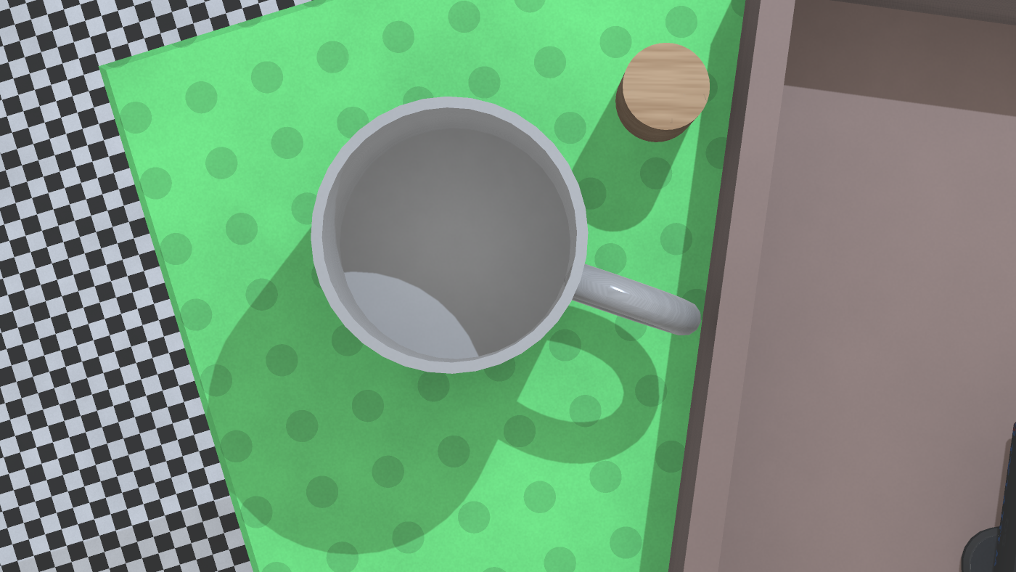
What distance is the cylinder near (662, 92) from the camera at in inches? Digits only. 37.8
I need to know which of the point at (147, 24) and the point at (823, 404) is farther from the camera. point at (147, 24)
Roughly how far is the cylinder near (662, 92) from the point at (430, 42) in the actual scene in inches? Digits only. 3.7
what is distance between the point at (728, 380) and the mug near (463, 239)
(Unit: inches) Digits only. 4.4
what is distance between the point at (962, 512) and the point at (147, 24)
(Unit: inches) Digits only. 33.6
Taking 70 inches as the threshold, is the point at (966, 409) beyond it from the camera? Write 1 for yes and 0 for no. 0
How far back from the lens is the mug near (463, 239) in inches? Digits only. 40.2
